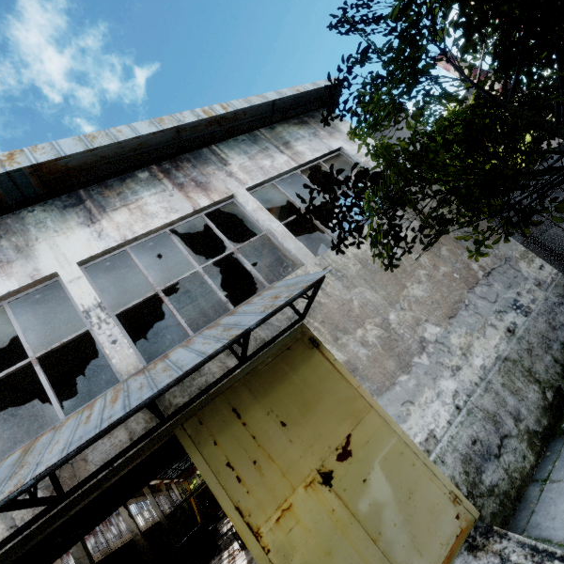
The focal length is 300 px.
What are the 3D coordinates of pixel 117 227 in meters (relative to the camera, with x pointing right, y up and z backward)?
(-3.50, 1.17, -6.38)

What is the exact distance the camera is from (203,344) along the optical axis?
4205 mm

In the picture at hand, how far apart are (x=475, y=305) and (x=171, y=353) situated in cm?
643

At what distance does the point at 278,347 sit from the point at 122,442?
2789mm

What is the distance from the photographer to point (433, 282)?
6.96 metres

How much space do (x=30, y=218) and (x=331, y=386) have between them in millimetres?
6867

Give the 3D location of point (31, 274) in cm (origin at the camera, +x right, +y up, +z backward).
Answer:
(-463, 14, -549)

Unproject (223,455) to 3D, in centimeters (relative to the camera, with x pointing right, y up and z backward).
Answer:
(-88, -257, -439)

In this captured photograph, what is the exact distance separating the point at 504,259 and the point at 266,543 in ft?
26.5

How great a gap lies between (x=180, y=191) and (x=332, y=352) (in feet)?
16.8

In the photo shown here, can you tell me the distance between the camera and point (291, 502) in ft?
13.8

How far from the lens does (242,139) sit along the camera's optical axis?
878cm

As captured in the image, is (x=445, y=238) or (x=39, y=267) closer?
(x=39, y=267)

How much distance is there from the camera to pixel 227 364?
5.17m

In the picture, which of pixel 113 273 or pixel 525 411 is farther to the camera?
pixel 113 273

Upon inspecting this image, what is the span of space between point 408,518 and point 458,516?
80 centimetres

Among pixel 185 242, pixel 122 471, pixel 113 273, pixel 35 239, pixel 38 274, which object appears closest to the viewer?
pixel 122 471

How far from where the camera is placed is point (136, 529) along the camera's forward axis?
2011cm

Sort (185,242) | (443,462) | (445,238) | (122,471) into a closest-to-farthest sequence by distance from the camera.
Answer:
(122,471) → (443,462) → (445,238) → (185,242)

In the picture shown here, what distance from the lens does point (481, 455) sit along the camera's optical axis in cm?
503

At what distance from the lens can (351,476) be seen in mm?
4519

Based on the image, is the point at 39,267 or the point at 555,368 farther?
the point at 555,368

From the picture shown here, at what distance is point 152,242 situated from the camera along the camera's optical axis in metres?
9.71
